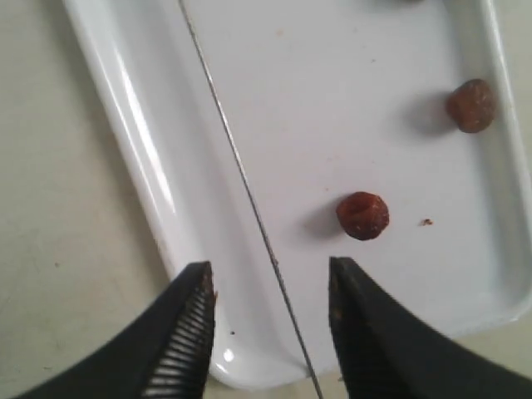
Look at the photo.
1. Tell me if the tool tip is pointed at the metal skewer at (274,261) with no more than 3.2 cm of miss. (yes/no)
no
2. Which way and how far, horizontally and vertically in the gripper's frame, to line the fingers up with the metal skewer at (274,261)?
right: 0.4 cm, down: 4.8 cm
